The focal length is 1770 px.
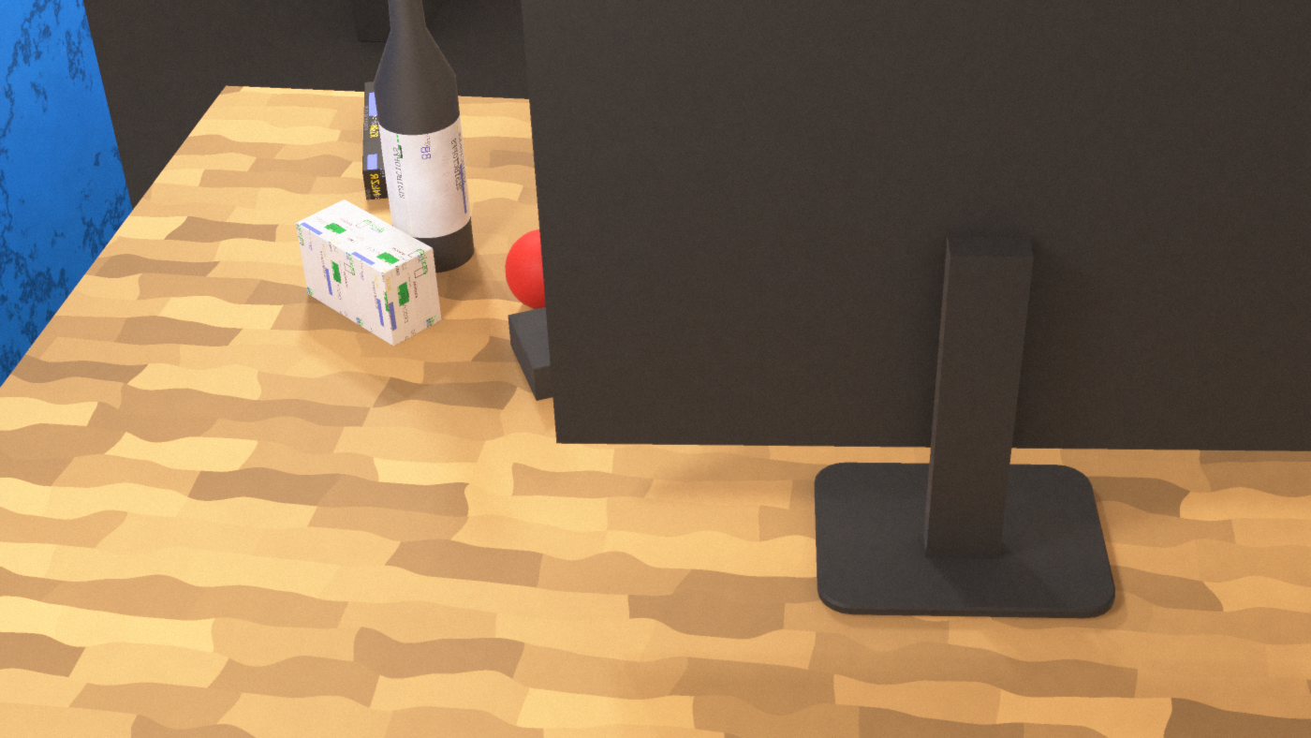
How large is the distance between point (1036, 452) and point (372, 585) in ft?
1.80

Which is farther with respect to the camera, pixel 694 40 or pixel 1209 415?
pixel 1209 415

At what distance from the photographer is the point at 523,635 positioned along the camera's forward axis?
1299 mm

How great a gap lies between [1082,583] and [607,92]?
512 millimetres

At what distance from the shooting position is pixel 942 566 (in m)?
1.33

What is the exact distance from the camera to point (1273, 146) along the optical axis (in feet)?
3.77

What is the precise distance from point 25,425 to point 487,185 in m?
0.54

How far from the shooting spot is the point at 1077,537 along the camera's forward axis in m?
1.35

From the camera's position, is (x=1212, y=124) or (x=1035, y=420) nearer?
(x=1212, y=124)

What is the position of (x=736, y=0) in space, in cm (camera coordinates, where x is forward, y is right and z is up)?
(110.8, 5.1, 23.1)

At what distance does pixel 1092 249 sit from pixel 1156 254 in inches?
1.73

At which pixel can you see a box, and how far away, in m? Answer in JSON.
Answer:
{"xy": [369, 272], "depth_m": 1.572}

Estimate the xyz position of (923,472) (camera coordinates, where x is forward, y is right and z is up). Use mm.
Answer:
(1420, 216, -83)

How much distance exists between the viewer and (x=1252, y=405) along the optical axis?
1.27 m

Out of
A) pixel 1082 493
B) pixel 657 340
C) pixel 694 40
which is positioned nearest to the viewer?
pixel 694 40

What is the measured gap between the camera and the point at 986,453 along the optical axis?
1.28 meters

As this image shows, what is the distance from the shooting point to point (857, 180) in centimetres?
118.0

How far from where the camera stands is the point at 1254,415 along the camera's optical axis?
1.28m
